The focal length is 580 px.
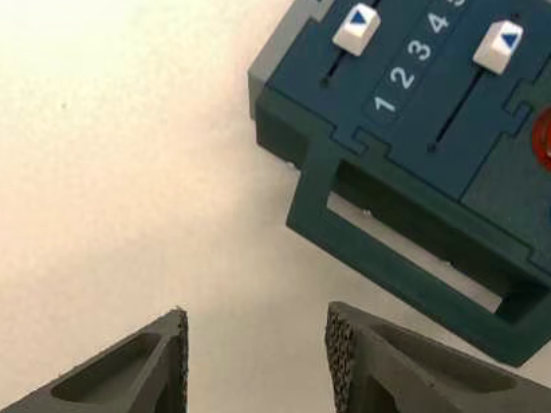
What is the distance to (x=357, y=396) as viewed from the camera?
123 millimetres

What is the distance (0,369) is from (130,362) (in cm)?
28.1

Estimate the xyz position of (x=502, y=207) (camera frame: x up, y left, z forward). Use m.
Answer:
(-0.001, -0.098, 0.264)

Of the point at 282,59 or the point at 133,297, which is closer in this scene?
the point at 282,59

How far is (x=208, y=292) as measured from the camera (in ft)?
1.13

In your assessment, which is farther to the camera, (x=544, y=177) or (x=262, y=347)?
(x=262, y=347)

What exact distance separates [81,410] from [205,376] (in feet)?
0.87

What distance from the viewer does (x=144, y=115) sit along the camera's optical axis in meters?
0.36

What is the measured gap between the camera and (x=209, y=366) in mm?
339

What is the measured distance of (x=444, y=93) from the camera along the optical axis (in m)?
0.27

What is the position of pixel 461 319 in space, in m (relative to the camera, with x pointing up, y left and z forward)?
(-0.050, -0.080, 0.260)

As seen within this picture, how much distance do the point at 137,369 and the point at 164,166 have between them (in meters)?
0.26

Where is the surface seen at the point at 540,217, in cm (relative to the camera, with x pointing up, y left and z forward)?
(-0.5, -11.5, 26.4)

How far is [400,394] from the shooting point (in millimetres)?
97

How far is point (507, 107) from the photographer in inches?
10.65

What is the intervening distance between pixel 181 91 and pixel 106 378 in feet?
0.94

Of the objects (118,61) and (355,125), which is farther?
(118,61)

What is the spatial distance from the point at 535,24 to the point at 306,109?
0.11 metres

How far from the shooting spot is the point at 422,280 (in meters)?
0.26

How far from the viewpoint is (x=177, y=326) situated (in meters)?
0.12

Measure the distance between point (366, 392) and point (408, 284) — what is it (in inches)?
5.82
